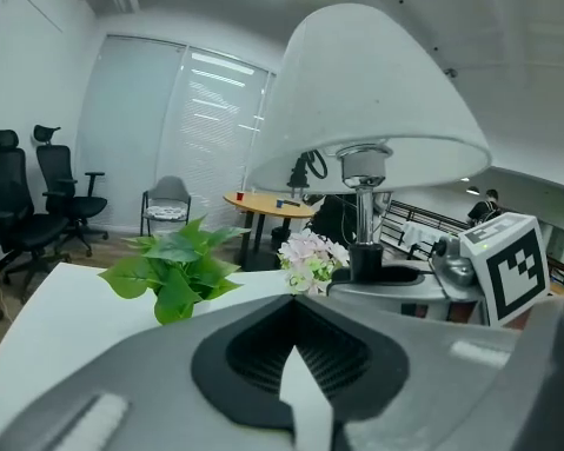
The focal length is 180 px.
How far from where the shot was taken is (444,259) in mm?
127

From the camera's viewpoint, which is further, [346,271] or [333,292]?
[346,271]

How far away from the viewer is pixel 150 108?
4.761ft

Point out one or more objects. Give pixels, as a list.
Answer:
- lamp shade (365, 104)

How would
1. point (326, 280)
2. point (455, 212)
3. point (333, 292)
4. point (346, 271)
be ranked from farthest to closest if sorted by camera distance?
point (455, 212) > point (326, 280) > point (346, 271) > point (333, 292)

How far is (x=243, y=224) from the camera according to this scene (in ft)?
7.91

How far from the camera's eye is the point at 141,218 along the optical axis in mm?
1482

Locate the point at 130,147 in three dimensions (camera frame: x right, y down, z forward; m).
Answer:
(-1.695, -0.811, 1.514)

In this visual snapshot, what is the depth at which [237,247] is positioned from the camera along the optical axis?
224.2 centimetres

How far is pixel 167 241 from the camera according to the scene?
22.6 centimetres

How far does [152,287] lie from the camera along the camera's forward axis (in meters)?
0.22

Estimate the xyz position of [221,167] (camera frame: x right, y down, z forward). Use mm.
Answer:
(-739, -694, 2038)

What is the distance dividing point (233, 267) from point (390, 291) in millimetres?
229

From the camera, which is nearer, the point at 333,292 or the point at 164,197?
the point at 333,292

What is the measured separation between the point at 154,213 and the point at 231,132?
125.2cm

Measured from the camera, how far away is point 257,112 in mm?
1938

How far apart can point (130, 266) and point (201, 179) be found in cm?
202.8

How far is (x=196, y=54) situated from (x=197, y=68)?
183 millimetres
